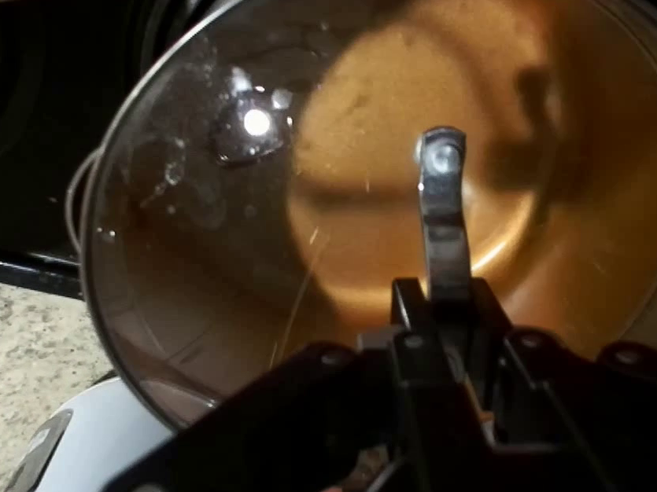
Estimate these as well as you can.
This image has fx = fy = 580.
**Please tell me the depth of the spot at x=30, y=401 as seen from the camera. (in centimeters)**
47.4cm

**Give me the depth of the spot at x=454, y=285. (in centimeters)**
15.5cm

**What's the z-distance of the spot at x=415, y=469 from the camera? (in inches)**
3.3in

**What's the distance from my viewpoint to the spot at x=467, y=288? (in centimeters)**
15.5cm

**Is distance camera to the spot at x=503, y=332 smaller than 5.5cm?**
no

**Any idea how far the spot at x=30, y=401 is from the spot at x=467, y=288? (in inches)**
17.4in

